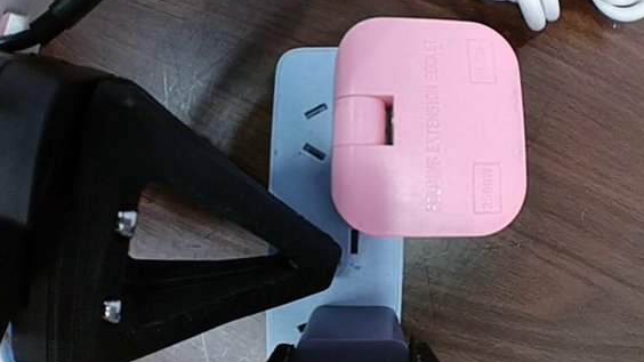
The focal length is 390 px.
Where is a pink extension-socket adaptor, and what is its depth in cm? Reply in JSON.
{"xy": [429, 141], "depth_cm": 10.6}
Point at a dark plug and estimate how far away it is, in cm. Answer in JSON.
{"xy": [344, 358], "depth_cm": 8.4}
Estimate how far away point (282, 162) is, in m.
0.125
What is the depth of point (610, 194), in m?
0.141
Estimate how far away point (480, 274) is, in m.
0.141
